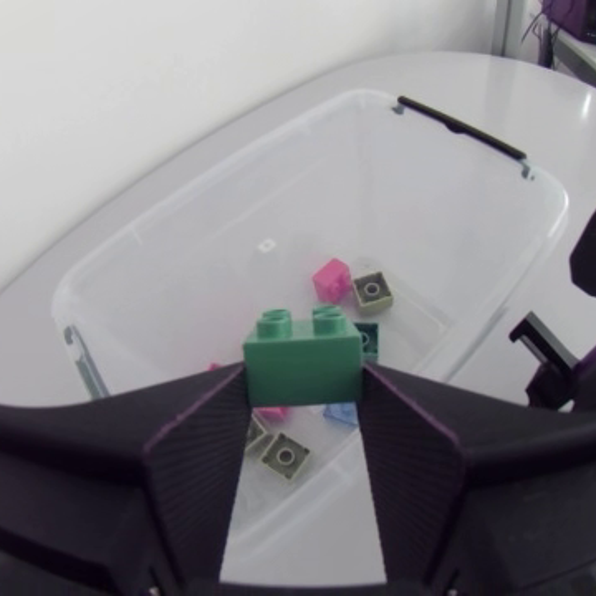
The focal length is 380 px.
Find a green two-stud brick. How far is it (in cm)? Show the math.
Position in the image: (305, 351)
Edges: (245, 360), (364, 351)
Span in the image = √((364 − 245)² + (360 − 351)²) = 119 px
Physical span ≈ 3.1 cm
Distance from the camera = focal length × physical span ÷ span in the image = 380 × 3.1 ÷ 119 = 9.9 cm
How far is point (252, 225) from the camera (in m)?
0.28
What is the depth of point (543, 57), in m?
1.04
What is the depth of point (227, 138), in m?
0.57
